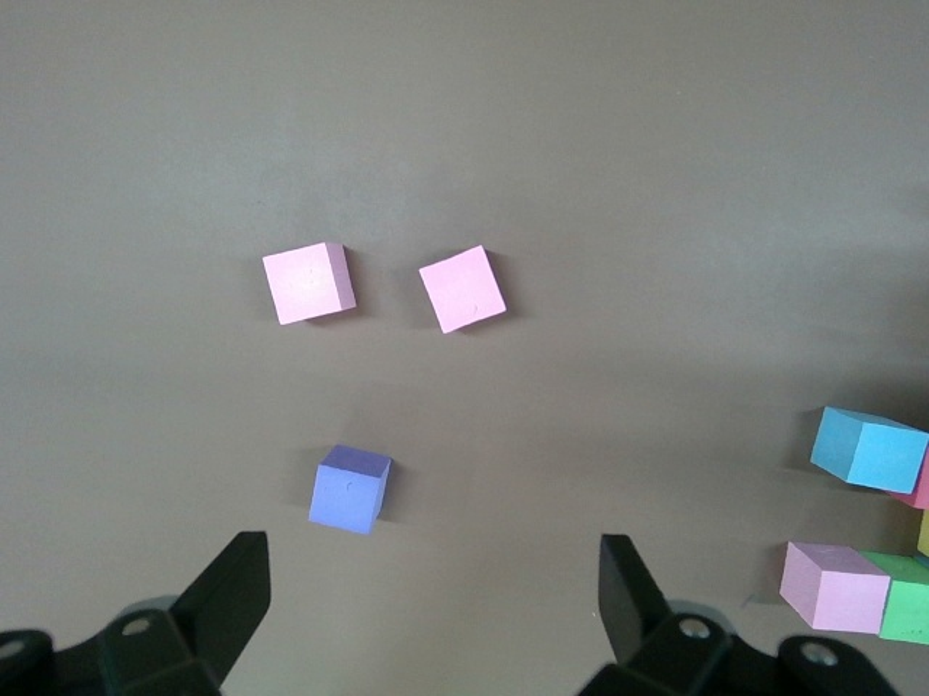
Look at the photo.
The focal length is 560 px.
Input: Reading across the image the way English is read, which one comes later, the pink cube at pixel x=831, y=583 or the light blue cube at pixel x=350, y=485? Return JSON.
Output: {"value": "the pink cube"}
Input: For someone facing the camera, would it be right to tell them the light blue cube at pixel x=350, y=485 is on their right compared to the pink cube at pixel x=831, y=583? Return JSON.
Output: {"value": "yes"}
